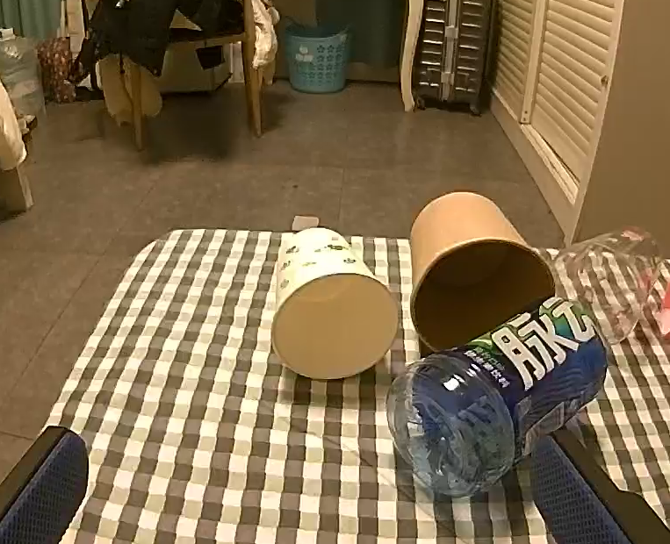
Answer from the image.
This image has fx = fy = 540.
Where in the image do you see a brown paper cup, and how far from the camera (in millimeters)? Don't guess: give "None" if it isn't shown.
column 473, row 263, 337mm
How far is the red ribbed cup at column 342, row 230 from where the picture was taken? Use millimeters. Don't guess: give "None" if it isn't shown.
None
From where the camera stands, is the white leaf-print paper cup at column 328, row 307 or the surface at column 659, row 220 closer? Don't guess: give "None" if it isn't shown.
the white leaf-print paper cup at column 328, row 307
